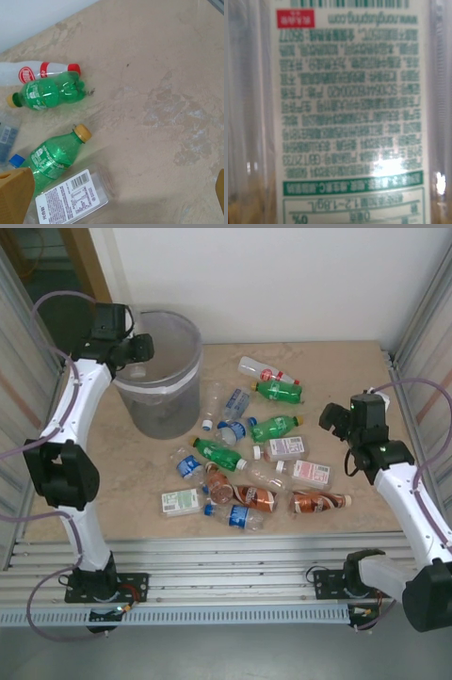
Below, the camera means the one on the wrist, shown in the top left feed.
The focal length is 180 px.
What width must the gripper clear to close on the green bottle @ (x=47, y=93), in mm? Leave out the unit.
56
How far is the green bottle @ (x=47, y=93) from where the picture was taken, in mm? Leave out the unit.
338
Now determine: the white bottle @ (x=26, y=73) or the barcode label @ (x=71, y=198), which is farther from the camera?
white bottle
What does the green bottle @ (x=47, y=93) measure lengthwise, in mm? Leave out the unit.
161
How far is the green bottle @ (x=47, y=93) to the barcode label @ (x=71, y=198), in mm? Leave out the unit.
187
